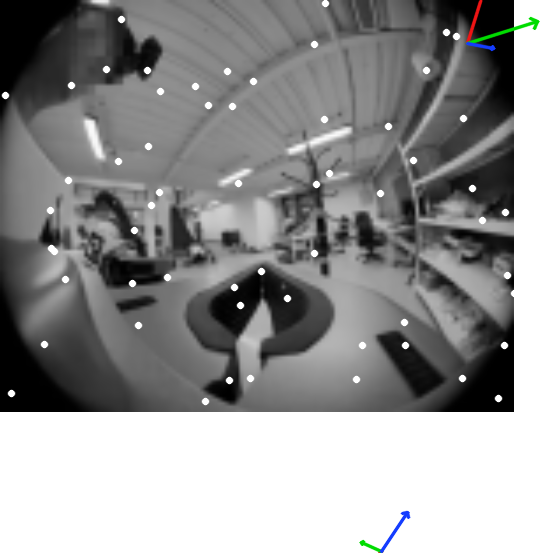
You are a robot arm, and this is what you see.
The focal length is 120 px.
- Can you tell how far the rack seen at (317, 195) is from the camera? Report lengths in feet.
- 2.2 feet
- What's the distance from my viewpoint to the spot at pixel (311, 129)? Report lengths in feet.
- 6.7 feet
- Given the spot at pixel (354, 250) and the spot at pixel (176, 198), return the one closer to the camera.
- The spot at pixel (354, 250)
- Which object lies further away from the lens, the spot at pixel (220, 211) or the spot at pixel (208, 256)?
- The spot at pixel (220, 211)
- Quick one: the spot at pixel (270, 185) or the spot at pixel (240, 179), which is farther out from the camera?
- The spot at pixel (270, 185)
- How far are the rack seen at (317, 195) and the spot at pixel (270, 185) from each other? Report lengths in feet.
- 15.2 feet
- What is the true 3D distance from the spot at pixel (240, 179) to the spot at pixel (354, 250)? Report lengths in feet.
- 14.0 feet
